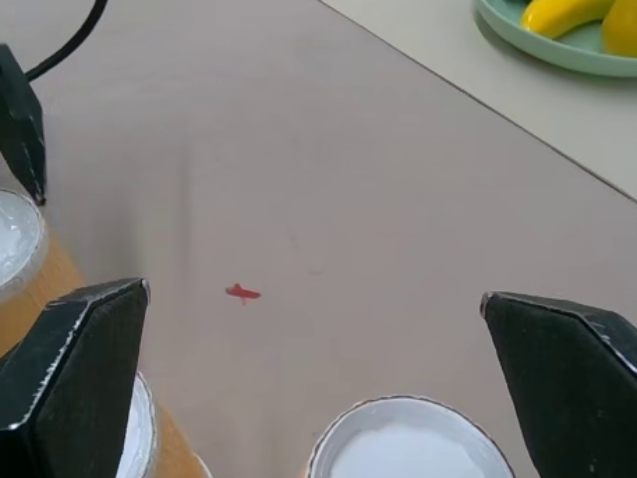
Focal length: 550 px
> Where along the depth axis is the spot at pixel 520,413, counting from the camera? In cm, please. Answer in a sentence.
In this image, the depth of the spot at pixel 520,413 is roughly 9.3 cm.
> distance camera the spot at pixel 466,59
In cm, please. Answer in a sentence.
The estimated depth of the spot at pixel 466,59 from the camera is 41.9 cm.
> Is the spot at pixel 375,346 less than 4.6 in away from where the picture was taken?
Nope
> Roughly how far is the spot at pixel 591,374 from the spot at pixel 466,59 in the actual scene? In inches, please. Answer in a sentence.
The distance separating the spot at pixel 591,374 and the spot at pixel 466,59 is roughly 15.1 in.
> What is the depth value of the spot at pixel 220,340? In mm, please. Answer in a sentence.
The camera sees the spot at pixel 220,340 at a depth of 243 mm.
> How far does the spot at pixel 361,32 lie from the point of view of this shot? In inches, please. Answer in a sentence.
The range from the camera to the spot at pixel 361,32 is 17.3 in.
